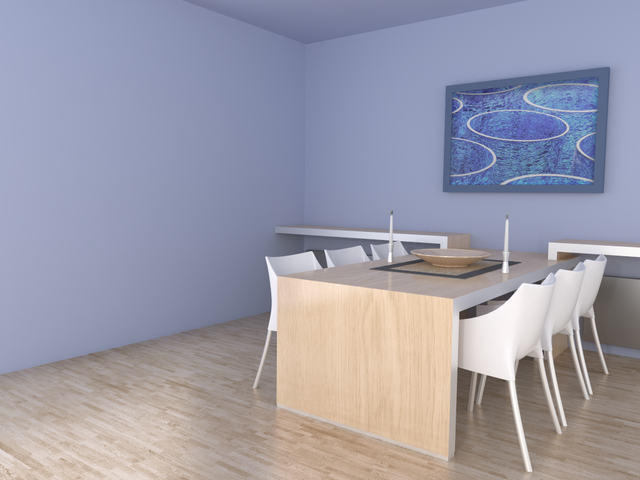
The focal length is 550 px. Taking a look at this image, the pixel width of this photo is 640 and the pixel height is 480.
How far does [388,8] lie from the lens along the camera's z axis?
4573 millimetres

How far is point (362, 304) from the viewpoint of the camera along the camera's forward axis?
2647mm

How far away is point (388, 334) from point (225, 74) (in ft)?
10.4

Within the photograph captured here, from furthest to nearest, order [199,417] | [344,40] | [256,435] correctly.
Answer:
[344,40] → [199,417] → [256,435]

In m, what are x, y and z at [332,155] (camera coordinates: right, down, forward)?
(0.12, -0.85, 5.57)

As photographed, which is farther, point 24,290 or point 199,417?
point 24,290

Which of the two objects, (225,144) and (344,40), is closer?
(225,144)

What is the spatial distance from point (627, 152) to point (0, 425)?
428 cm

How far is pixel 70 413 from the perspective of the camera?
2897mm

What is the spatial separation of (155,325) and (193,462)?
219 centimetres

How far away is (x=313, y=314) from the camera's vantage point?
283 centimetres

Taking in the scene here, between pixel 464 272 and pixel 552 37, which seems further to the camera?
pixel 552 37

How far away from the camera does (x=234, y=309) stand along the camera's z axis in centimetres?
509

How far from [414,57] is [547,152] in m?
1.49

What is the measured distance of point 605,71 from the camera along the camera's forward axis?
398cm

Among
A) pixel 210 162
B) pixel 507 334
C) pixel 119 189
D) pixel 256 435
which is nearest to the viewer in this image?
pixel 507 334

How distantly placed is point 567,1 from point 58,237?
4.07 meters

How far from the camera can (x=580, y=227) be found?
420 centimetres

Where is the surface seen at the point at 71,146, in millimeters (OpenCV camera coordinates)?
(-1694, -637, 3780)

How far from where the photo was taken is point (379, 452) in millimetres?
2493

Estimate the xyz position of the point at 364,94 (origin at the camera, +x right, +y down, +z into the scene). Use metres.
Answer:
(0.43, -1.40, 5.30)

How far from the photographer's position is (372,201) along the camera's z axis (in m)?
5.32

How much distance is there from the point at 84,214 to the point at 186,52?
1582 mm
